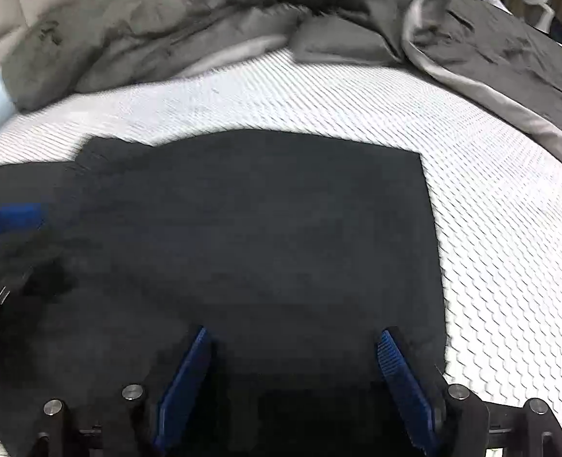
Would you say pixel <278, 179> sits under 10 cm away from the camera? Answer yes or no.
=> no
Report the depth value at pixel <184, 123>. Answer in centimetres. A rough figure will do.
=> It's 31 cm away.
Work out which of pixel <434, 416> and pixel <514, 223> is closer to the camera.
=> Pixel <434, 416> is in front.
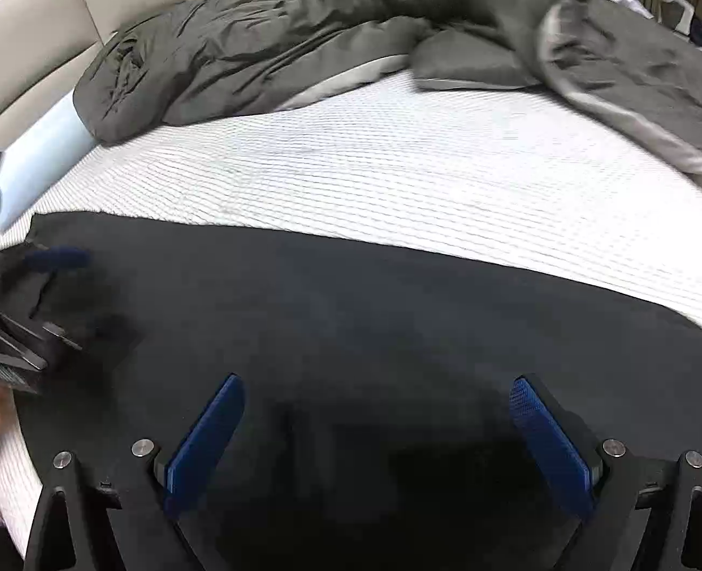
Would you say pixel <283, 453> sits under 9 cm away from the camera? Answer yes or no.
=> no
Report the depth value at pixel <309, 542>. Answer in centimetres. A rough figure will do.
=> It's 11 cm away.
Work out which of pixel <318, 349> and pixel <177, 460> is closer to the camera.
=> Pixel <177, 460> is in front.
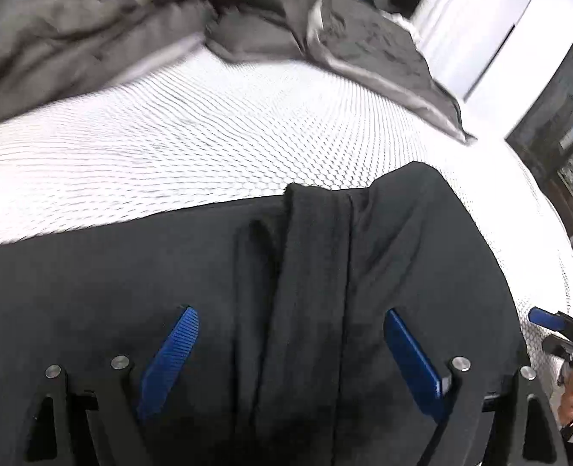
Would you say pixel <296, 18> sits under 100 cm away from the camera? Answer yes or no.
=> yes
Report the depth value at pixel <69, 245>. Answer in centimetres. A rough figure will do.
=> It's 15 cm away.
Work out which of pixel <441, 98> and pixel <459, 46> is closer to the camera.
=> Pixel <441, 98> is in front.
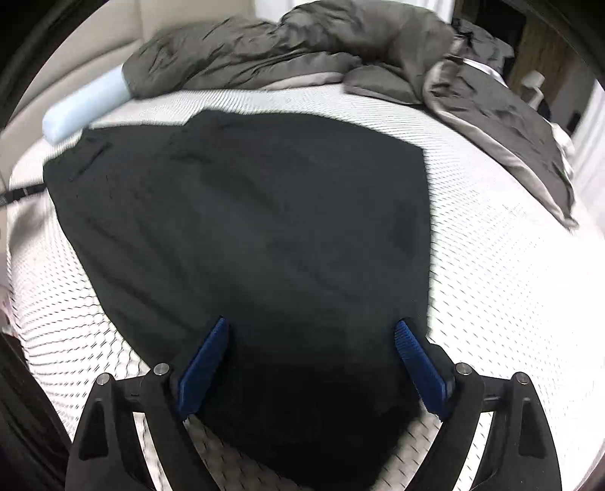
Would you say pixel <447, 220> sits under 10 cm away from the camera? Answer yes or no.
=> no
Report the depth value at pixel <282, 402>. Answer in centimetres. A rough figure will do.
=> It's 10 cm away.
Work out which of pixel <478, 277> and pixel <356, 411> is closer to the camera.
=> Pixel <356, 411> is in front.
